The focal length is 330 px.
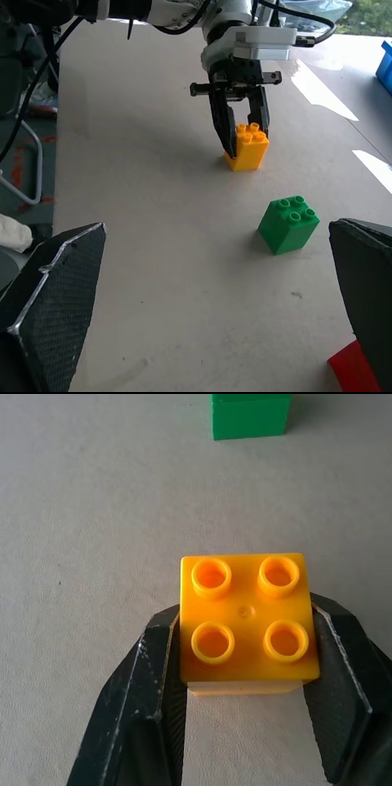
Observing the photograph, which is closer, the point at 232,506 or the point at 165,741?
the point at 165,741

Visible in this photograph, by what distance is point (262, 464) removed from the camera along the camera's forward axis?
0.159m

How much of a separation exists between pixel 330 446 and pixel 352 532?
49mm

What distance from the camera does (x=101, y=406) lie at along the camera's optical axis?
0.595ft

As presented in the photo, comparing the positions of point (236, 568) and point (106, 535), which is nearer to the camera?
point (236, 568)

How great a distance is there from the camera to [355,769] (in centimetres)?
6.3

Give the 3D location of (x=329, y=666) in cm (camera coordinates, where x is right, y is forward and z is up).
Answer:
(2.9, 7.1, -1.7)

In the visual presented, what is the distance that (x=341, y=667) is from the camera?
0.212 ft

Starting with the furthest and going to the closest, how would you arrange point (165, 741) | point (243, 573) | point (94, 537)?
point (94, 537)
point (243, 573)
point (165, 741)

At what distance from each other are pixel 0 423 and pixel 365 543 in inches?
7.70

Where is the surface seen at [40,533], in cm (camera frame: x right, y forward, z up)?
(-7.0, 15.2, 2.5)

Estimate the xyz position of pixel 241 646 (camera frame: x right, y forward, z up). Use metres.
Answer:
(0.011, 0.078, -0.013)

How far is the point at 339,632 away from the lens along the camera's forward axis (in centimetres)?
7.1

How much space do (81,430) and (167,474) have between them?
56 mm

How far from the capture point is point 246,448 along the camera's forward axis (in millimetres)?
163

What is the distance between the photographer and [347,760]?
63 millimetres

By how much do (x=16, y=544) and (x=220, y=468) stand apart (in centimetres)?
10.0

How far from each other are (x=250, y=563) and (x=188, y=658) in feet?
0.096

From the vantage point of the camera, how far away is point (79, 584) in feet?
0.463

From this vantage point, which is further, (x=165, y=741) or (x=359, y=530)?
(x=359, y=530)

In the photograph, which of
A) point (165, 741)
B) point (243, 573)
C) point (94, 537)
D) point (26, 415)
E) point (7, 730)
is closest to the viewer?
point (165, 741)

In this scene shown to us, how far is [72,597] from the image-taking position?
139mm

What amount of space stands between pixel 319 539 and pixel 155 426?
0.337 feet
